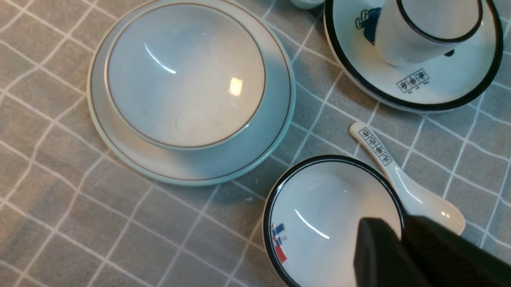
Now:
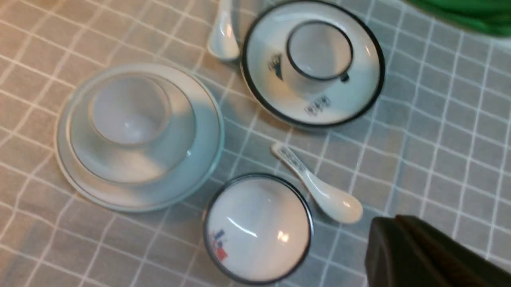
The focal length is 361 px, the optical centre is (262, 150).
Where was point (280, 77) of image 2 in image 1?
[371, 38]
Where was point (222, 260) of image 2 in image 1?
[282, 263]
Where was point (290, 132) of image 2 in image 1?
[374, 111]
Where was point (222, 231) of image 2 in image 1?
[281, 225]
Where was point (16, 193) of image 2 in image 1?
[34, 141]
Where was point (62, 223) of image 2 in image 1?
[86, 186]
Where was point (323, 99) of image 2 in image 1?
[420, 74]
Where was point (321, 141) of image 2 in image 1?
[413, 127]
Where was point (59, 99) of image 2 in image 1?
[98, 32]
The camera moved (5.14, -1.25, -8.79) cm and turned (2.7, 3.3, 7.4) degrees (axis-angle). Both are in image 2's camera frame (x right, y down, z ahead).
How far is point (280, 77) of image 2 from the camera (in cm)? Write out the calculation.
In image 1: (371, 38)
Lens distortion: small
Without the rotation = (371, 38) rotated by (-2.7, -3.3, -7.4) degrees = (334, 46)
Shift in x = 334 - 280 = 54 px
Pixels from centre = 334 - 262 = 72 px
Depth = (focal length · move right - pixels from centre · move ahead) / shift = (361 · 5.14 - 72 · (-8.79)) / 54 = (1855.54 - (-632.88)) / 54 = 2488.42 / 54 = 46.1 cm
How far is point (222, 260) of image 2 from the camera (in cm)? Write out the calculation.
In image 1: (282, 263)
Lens distortion: small
Without the rotation = (282, 263) rotated by (-2.7, -3.3, -7.4) degrees = (277, 279)
Shift in x = 277 - 222 = 55 px
Pixels from centre = 277 - 262 = 15 px
Depth = (focal length · move right - pixels from centre · move ahead) / shift = (361 · 5.14 - 15 · (-8.79)) / 55 = (1855.54 - (-131.85)) / 55 = 1987.39 / 55 = 36.1 cm
